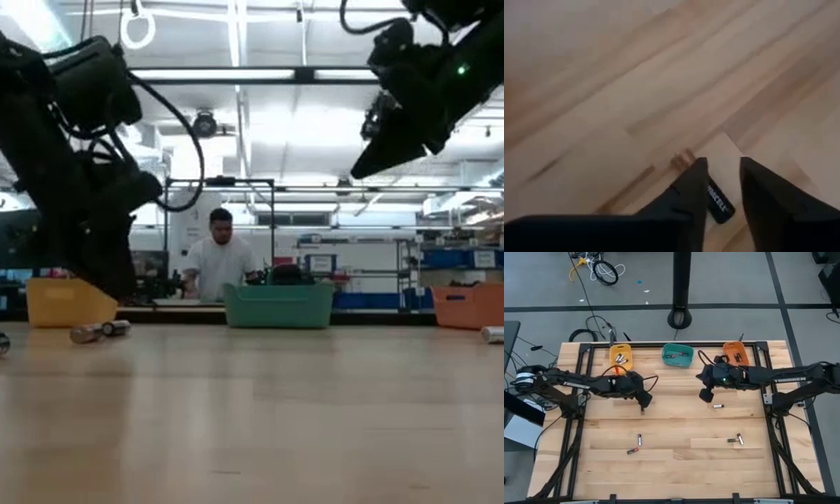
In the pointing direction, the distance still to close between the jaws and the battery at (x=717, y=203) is 1.3 centimeters.
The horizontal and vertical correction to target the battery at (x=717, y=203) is 0.0 centimeters left and 3.1 centimeters down.
